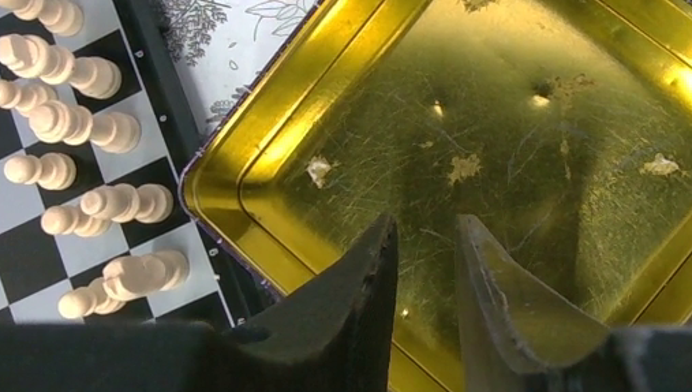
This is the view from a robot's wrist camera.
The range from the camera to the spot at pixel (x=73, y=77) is 260 millimetres.
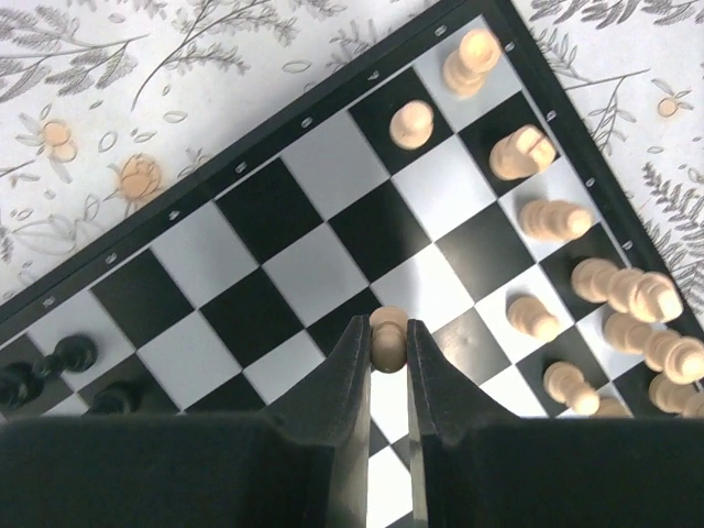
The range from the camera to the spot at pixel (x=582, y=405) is 170 millimetres.
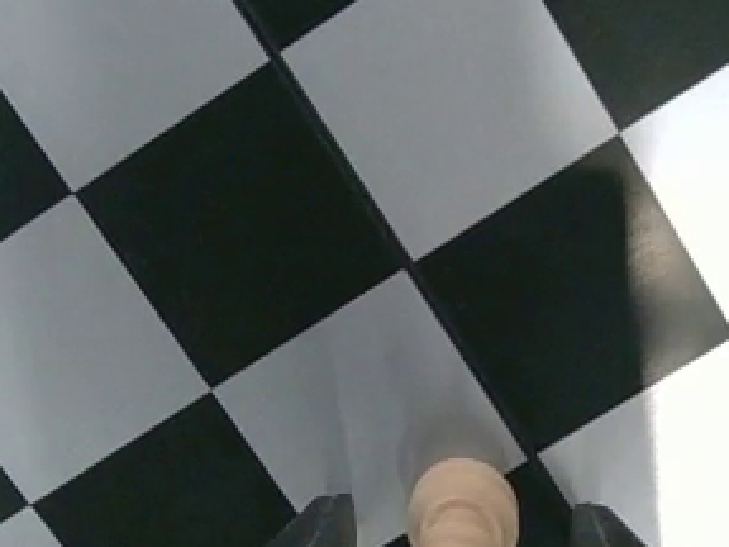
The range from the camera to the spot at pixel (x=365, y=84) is 144 millimetres.
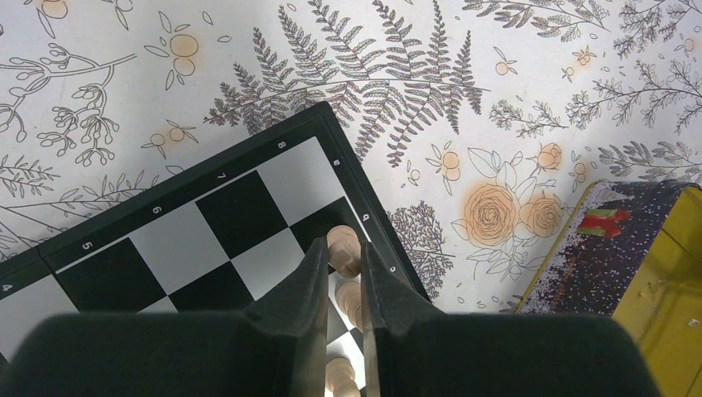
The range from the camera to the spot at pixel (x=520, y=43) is 220 millimetres.
